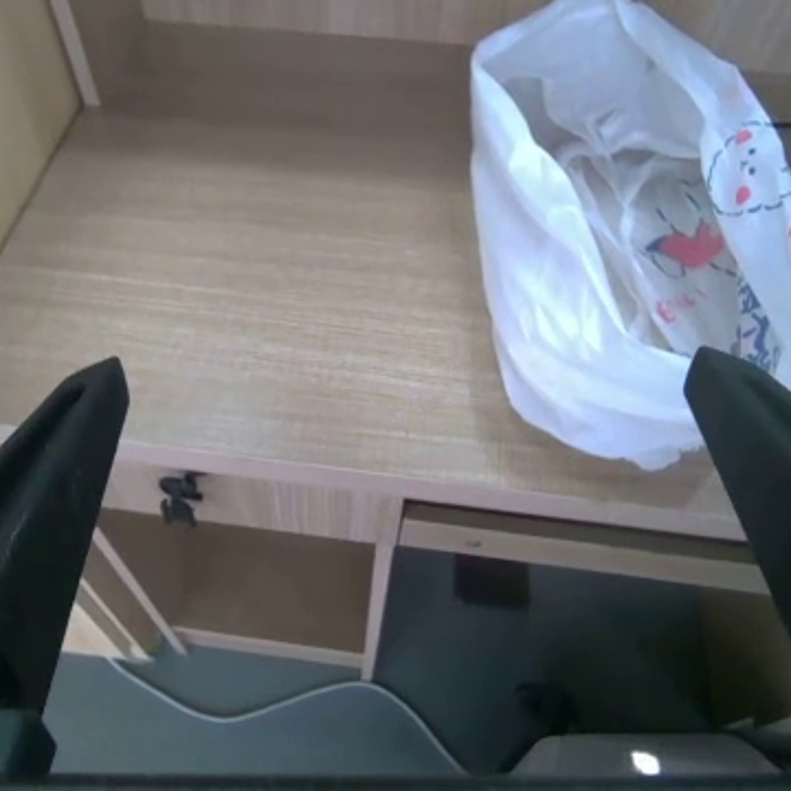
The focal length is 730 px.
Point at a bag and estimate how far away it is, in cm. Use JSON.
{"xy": [647, 234], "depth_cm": 53.1}
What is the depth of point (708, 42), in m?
0.64
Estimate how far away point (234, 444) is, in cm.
43.6
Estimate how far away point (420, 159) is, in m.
0.58
